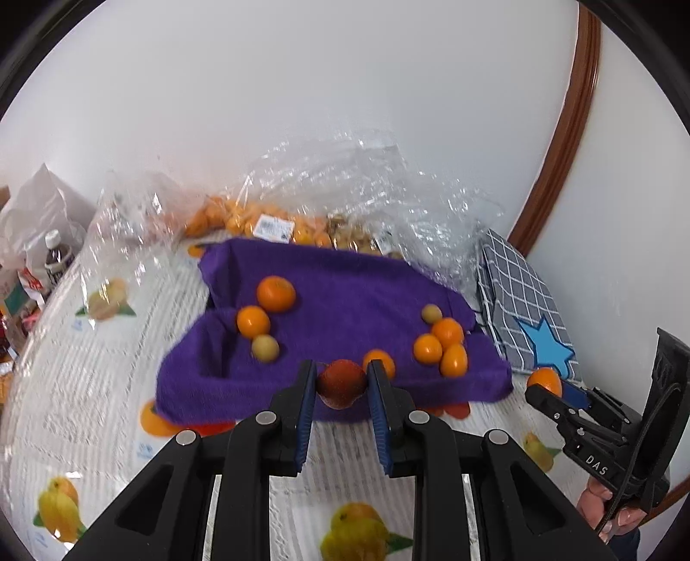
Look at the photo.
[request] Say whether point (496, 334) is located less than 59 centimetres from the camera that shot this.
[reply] Yes.
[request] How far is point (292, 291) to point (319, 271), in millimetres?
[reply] 82
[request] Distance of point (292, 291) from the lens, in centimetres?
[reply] 28.3
